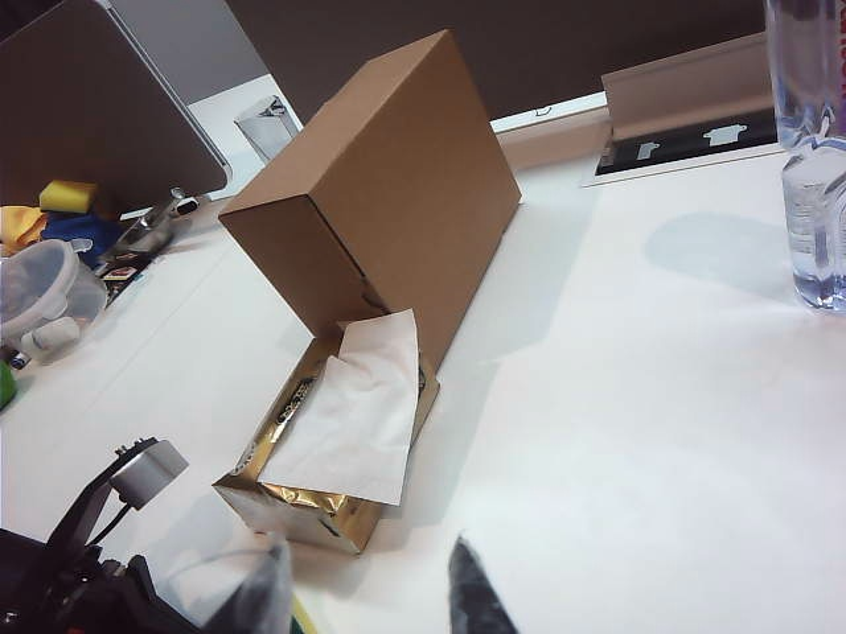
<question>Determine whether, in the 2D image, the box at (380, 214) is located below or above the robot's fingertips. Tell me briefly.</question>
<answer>The box at (380, 214) appears above the robot's fingertips in the 2D image.</answer>
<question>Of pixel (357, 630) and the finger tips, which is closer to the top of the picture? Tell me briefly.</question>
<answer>The finger tips are nearer the top of the picture than pixel (357, 630).</answer>
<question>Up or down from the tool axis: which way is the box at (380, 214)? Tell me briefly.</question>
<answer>You'd move down.</answer>
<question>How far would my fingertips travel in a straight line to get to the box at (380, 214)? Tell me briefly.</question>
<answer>Roughly 0.331 m.</answer>
